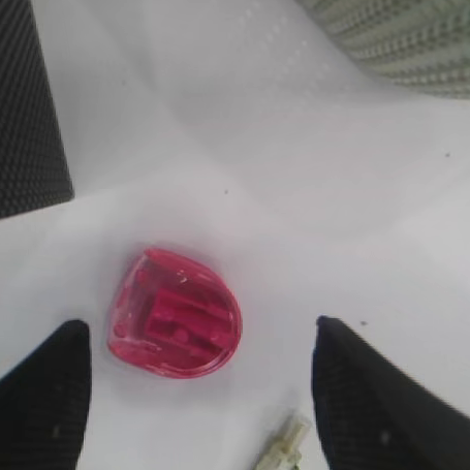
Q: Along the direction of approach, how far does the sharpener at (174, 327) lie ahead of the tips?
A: Approx. 3.4 centimeters.
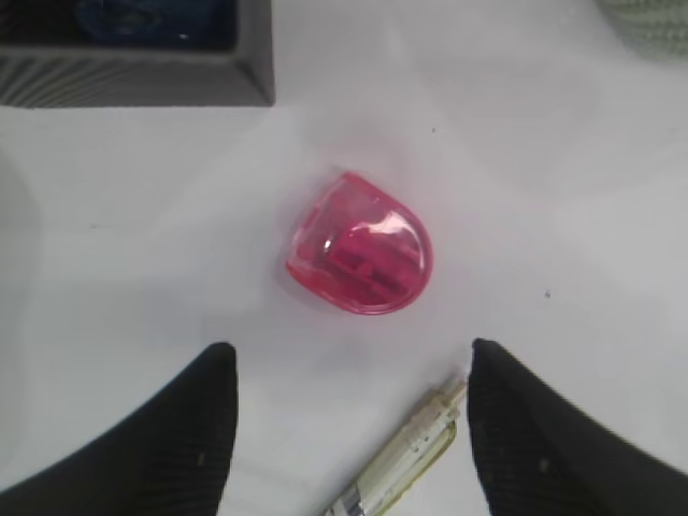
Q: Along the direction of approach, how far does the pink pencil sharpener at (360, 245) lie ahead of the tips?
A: Approx. 4.1 centimeters.
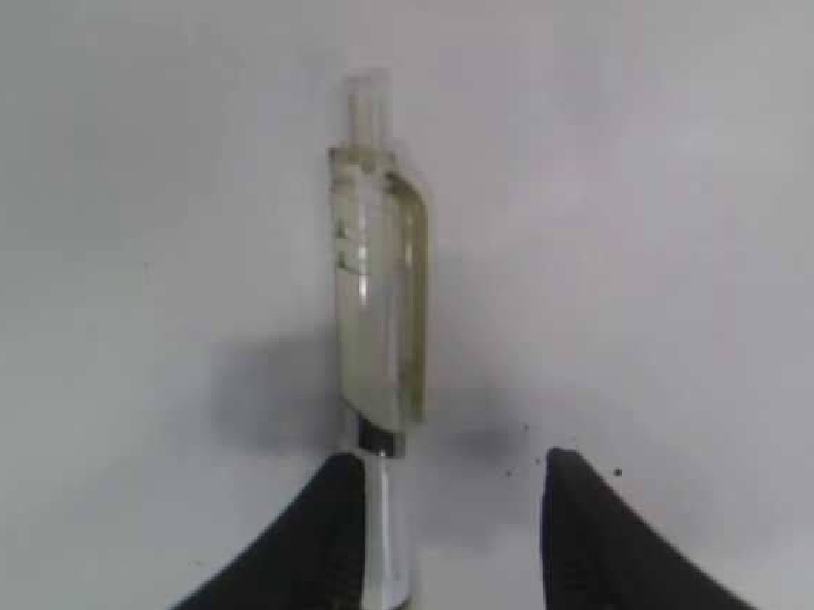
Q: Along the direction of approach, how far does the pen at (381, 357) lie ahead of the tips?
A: Approx. 0.7 centimeters.
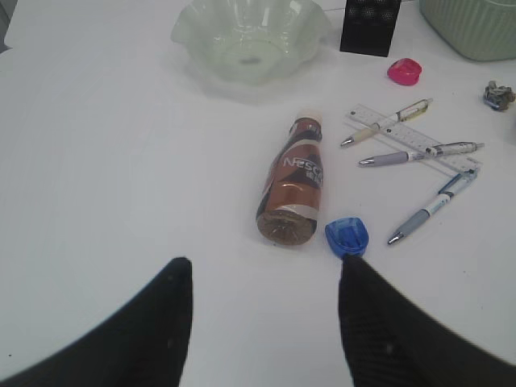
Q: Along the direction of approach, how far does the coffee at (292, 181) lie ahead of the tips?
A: Approx. 24.8 centimeters.
